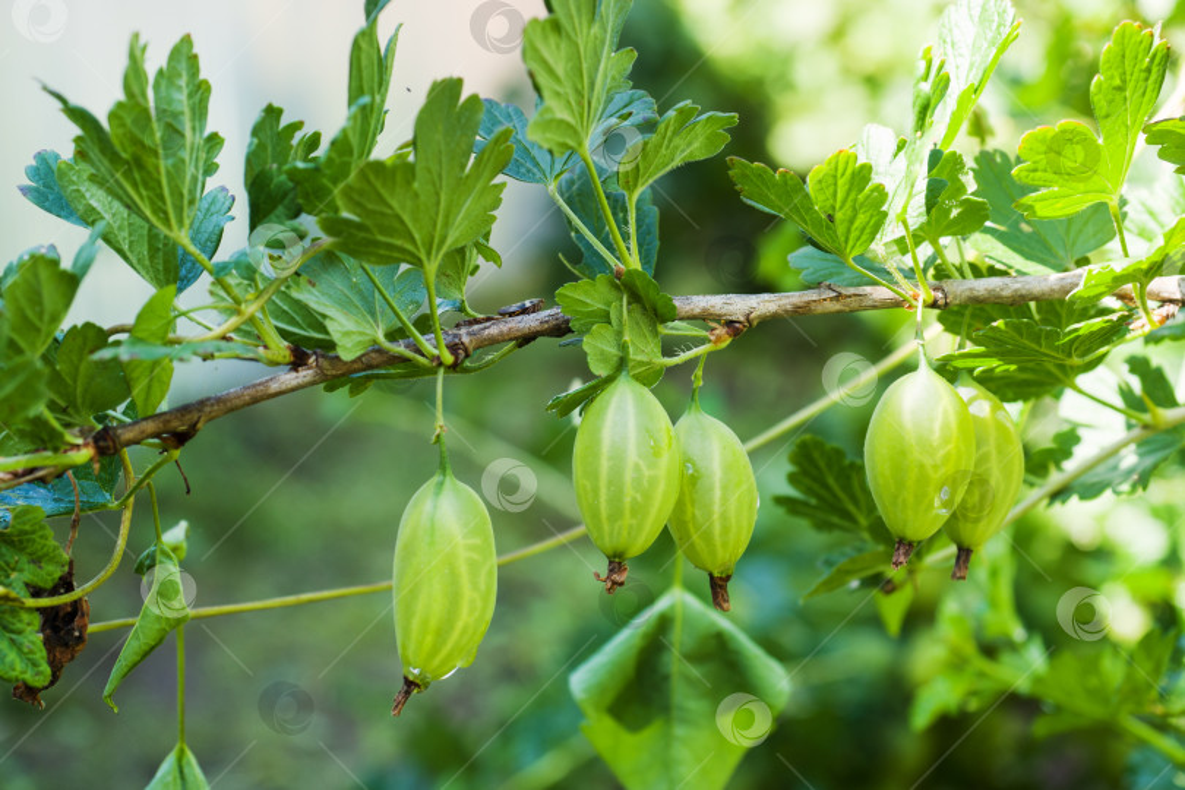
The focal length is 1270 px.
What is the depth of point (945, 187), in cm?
15.7
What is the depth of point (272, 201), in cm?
14.7
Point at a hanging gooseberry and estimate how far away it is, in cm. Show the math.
Location: (444, 581)
Edges: (397, 713), (446, 458)
Size in the image = √((446 - 397)² + (713 - 458)²) = 260 px
Real size ≈ 2.9 cm
Distance from the camera = focal length × real size / size in the image = 1270 × 2.9 / 260 = 14.2 cm
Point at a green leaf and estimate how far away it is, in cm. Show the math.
Location: (424, 189)
Edges: (360, 258), (482, 107)
Size in the image = √((482 - 360)² + (258 - 107)²) = 194 px
Real size ≈ 2.1 cm
Distance from the camera = focal length × real size / size in the image = 1270 × 2.1 / 194 = 13.7 cm
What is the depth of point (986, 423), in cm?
16.5
